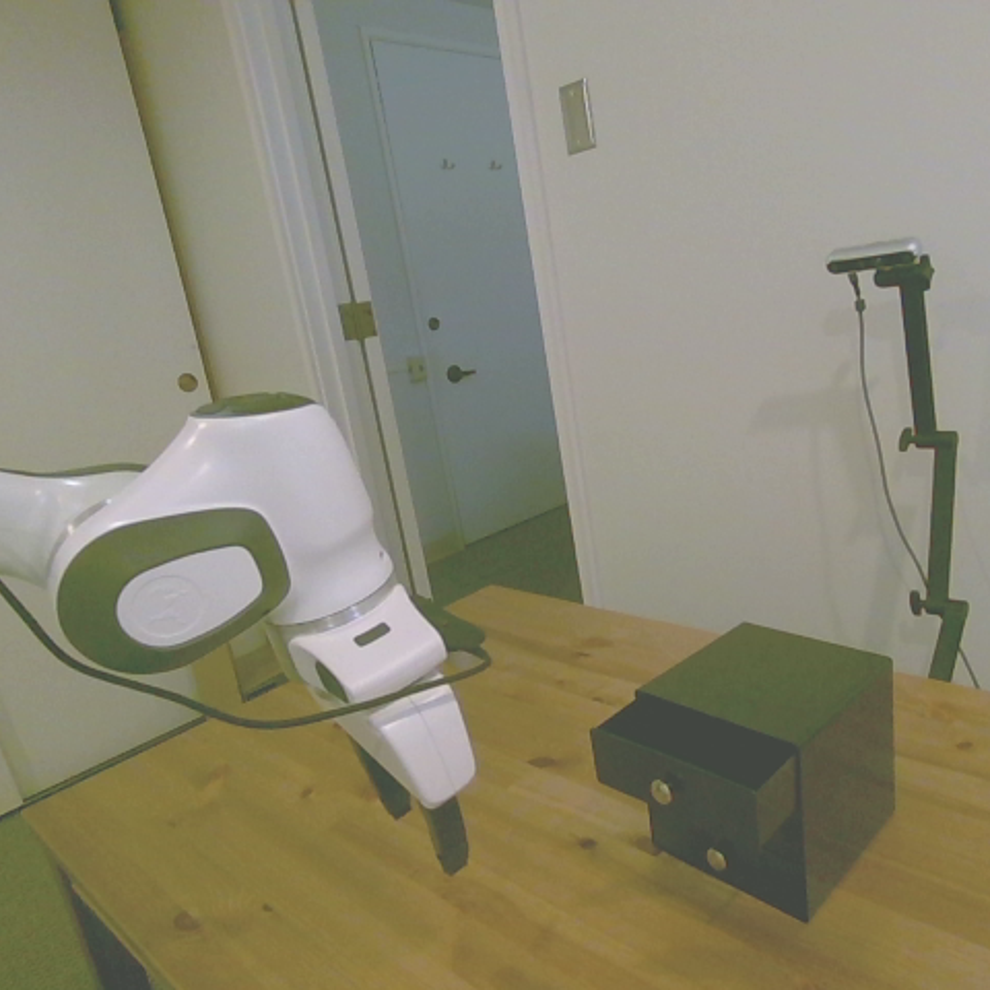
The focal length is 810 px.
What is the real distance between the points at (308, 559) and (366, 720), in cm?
12.2
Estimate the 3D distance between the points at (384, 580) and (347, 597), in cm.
2.9
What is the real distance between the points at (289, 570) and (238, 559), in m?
0.033
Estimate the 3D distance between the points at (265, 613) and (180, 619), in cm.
4.5
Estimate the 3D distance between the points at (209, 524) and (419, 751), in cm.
17.6
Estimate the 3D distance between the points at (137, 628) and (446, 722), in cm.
17.5
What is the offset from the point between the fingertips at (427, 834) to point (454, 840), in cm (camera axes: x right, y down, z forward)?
3.0, -1.5, -4.7
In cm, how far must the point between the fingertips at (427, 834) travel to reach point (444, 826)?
7.1
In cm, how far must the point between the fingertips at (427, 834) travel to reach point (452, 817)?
7.2
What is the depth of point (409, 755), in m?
0.477
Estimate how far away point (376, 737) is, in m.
0.527
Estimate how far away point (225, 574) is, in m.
0.434
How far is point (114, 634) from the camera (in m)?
0.412
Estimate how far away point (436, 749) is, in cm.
48.7
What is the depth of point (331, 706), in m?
0.594
